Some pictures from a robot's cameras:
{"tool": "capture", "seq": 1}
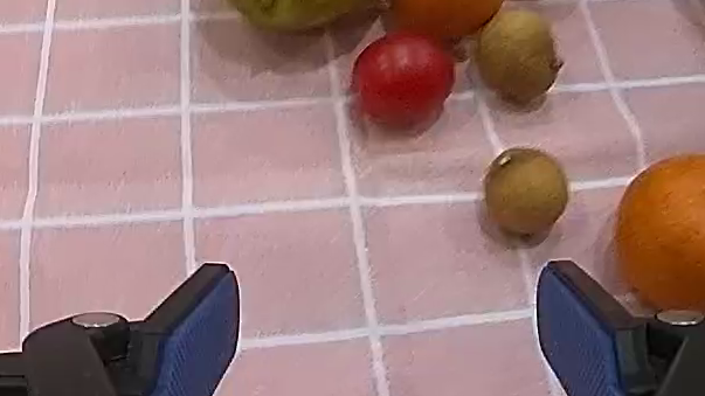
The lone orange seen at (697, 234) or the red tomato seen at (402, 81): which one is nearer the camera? the lone orange
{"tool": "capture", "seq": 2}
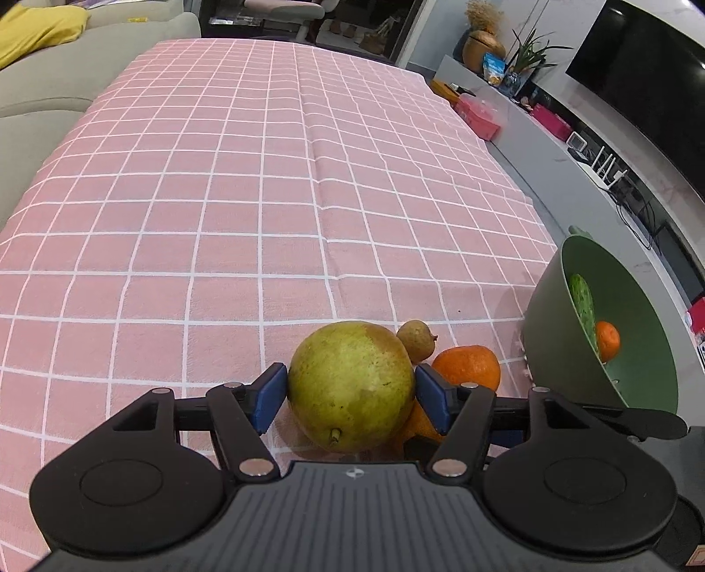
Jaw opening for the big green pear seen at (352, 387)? 5.3 centimeters
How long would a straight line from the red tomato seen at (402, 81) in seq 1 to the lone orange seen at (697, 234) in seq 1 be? 9.4 centimeters
